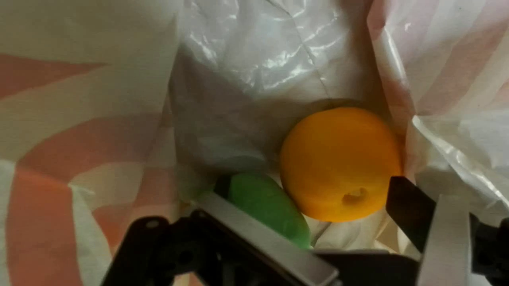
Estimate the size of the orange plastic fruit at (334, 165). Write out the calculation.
Actual size ≈ 7.2 cm
Edge pixels: (280, 176), (399, 154)
Size in pixels = √((399 - 280)² + (176 - 154)²) = 121 px
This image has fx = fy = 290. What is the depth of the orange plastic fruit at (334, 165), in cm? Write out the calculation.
Depth = focal length · actual size / size in pixels = 290 · 7.2 / 121 = 17.3 cm
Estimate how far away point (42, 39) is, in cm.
12.3
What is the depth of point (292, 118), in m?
0.184
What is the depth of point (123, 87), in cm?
14.6
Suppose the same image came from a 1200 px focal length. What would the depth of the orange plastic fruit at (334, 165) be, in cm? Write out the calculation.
Depth = focal length · actual size / size in pixels = 1200 · 7.2 / 121 = 71.4 cm
